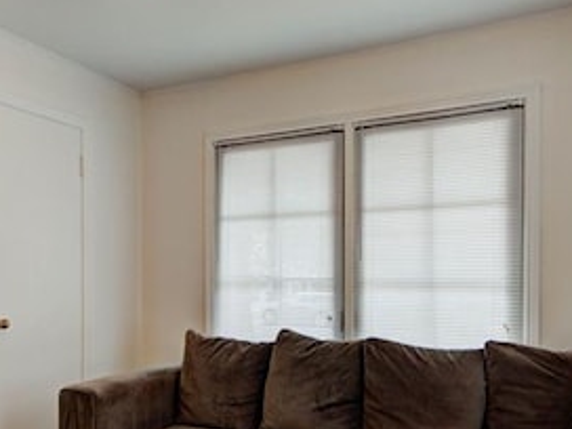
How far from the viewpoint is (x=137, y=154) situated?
394 cm

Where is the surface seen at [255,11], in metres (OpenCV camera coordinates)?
(-0.15, -0.98, 2.85)

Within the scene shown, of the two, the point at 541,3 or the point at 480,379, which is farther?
the point at 541,3

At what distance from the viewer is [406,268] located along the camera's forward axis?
300 centimetres

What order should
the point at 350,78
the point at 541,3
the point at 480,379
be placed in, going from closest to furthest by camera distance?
the point at 480,379, the point at 541,3, the point at 350,78

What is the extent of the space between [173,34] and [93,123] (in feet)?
2.87

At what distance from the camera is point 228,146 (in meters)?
3.66

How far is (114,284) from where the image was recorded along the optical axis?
11.9ft

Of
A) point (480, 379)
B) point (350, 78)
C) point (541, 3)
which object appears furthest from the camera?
point (350, 78)

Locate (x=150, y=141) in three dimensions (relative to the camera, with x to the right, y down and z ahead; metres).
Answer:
(-0.95, -0.48, 3.93)

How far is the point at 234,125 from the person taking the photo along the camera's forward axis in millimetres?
3627

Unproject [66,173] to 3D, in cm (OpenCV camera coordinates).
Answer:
(-132, -22, 335)

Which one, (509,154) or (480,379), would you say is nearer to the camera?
(480,379)

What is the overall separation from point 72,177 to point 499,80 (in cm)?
251

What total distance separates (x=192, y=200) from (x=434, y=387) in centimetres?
213

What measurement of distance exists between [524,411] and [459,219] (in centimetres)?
115

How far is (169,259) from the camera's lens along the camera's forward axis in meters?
3.77

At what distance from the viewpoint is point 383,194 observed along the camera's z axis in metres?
3.13

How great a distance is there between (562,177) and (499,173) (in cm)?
30

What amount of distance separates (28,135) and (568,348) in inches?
122

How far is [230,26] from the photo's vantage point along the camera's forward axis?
3010mm

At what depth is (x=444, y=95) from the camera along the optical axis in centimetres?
302

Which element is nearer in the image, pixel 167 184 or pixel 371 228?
pixel 371 228
